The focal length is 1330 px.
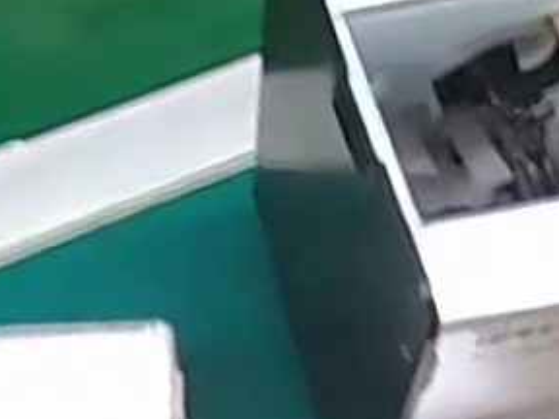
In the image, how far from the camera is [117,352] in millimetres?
365

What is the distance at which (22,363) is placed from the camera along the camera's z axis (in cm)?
36.2

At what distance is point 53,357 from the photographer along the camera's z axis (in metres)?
0.364

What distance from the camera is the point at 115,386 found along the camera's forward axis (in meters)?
0.360

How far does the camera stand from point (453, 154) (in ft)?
1.383

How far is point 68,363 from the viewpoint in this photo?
0.363 metres

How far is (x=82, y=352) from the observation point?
1.200 feet

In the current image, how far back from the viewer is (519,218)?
1.051 ft

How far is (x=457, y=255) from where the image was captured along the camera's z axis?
32.6 cm
